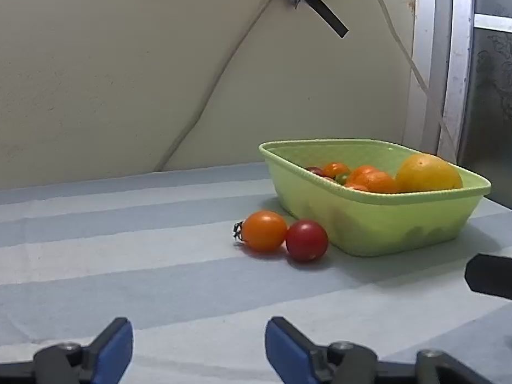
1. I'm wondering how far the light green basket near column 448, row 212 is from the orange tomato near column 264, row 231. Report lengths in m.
approximately 0.146 m
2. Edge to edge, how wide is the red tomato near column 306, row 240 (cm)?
approximately 3.0 cm
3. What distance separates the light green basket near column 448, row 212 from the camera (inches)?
approximately 10.7 in
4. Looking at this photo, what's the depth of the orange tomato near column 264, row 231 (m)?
approximately 0.278 m
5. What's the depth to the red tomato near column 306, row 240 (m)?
approximately 0.264 m
